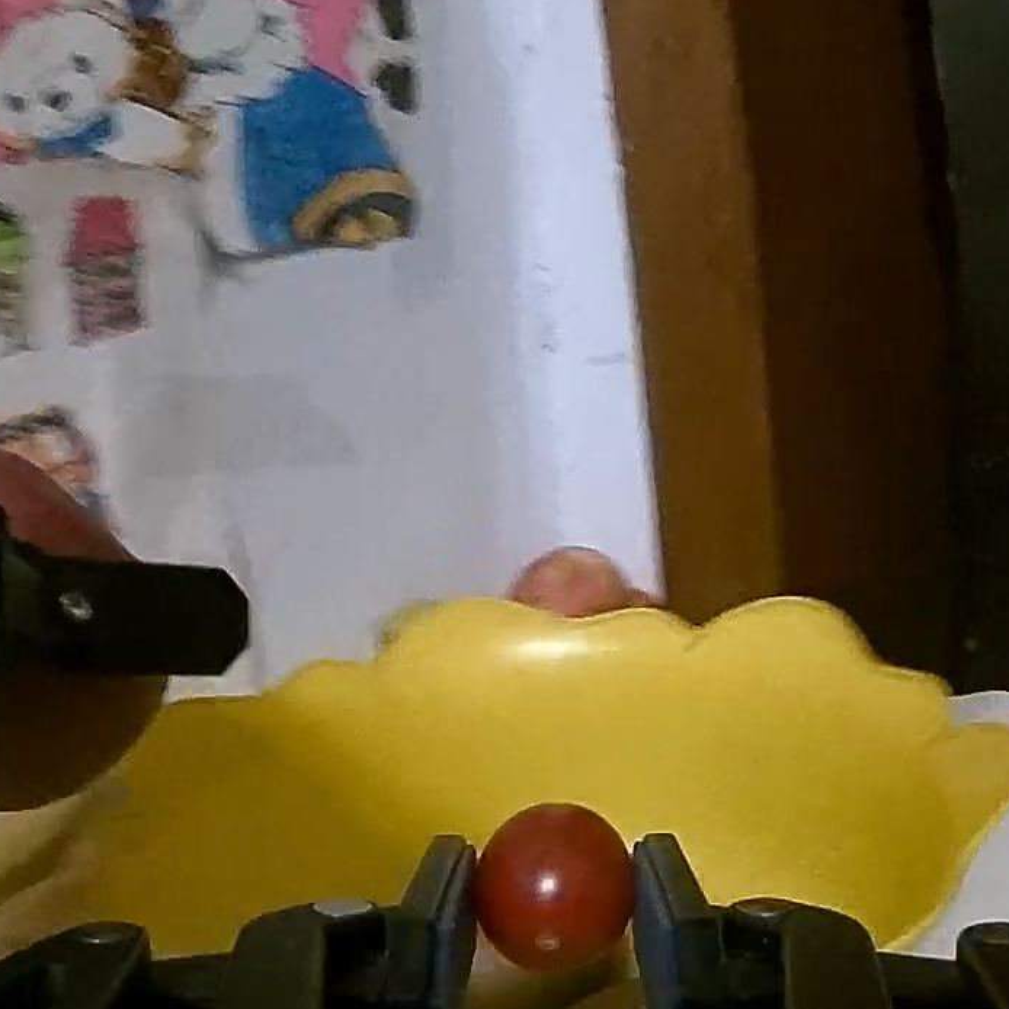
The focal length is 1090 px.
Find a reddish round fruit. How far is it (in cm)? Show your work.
Pixel: (553, 889)
Edges: (553, 804), (553, 970)
Apparent size = 970 − 804 = 166 px
Real size ≈ 2.0 cm
Depth = focal length × real size ÷ apparent size = 1090 × 2.0 ÷ 166 = 13.1 cm
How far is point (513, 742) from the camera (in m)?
0.342
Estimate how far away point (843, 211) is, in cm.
57.4
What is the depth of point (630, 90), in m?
0.526
